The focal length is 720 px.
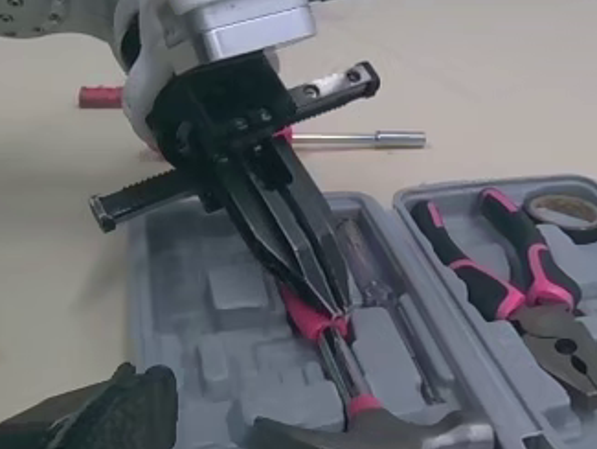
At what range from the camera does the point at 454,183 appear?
38.1 cm

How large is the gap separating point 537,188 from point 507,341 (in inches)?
5.47

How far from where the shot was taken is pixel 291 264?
28.0 cm

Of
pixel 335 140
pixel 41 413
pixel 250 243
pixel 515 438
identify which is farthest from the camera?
pixel 335 140

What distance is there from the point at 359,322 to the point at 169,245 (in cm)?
10.5

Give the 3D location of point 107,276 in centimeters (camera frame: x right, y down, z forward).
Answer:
(-8.6, 2.4, 34.0)

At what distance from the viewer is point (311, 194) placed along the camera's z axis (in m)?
0.298

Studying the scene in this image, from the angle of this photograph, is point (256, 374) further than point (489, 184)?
No

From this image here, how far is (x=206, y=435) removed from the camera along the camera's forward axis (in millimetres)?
242

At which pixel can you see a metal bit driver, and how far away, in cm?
[353, 137], 47.6 cm

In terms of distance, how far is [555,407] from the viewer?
0.241 m

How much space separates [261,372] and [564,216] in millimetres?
198

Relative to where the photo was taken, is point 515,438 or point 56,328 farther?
point 56,328

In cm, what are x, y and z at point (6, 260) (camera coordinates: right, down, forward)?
(-13.4, 1.8, 35.2)

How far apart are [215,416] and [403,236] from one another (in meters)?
0.130

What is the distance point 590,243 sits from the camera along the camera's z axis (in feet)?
1.161

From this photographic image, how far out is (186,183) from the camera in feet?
0.981

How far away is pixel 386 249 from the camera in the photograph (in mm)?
325
